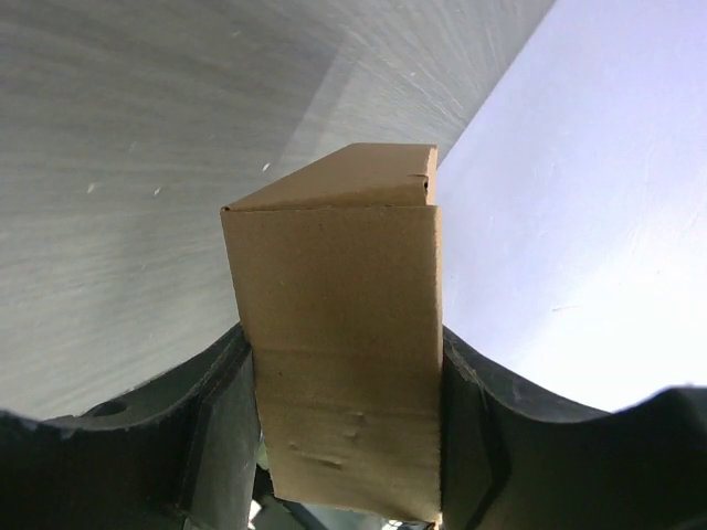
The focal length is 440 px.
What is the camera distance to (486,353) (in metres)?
0.798

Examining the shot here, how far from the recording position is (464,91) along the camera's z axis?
1.846ft

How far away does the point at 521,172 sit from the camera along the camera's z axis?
0.723 metres

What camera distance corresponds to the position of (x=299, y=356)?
0.367 ft

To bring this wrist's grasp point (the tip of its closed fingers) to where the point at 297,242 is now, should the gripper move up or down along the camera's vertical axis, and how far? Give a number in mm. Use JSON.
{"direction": "up", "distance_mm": 24}

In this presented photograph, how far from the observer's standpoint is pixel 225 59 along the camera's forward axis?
18.4 cm

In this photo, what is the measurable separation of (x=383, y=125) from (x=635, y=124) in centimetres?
49.4

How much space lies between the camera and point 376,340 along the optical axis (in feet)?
0.348

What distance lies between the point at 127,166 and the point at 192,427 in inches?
5.74

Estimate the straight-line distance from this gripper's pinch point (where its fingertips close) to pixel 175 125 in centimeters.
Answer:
11.3

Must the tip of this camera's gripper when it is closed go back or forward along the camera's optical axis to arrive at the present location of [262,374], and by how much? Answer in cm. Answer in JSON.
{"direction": "back", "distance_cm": 3.6}

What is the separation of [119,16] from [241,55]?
62 mm

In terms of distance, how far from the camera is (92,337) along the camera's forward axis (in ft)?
0.771

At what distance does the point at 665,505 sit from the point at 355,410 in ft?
0.280

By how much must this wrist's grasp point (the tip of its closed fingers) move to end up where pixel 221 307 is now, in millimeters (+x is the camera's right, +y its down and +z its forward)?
(-107, 15, 211)

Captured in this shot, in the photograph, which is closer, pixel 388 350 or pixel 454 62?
pixel 388 350

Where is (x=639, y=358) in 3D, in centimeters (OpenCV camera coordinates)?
(47.3, 15.1, 71.4)

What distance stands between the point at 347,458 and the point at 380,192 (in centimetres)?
7.4

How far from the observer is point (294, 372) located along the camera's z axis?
114 mm

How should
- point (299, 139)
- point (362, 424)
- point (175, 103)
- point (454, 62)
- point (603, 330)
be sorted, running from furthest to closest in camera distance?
point (603, 330) > point (454, 62) > point (299, 139) > point (175, 103) > point (362, 424)

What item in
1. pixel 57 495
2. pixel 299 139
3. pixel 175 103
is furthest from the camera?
pixel 299 139

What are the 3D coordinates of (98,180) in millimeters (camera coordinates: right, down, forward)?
(-101, -34, 170)

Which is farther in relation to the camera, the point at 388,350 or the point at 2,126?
the point at 2,126

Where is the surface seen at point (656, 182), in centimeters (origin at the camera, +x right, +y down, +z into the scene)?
(46.9, -13.1, 66.6)

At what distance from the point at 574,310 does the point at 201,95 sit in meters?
0.720

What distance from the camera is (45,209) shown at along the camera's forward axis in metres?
0.158

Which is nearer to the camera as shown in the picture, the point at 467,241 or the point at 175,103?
the point at 175,103
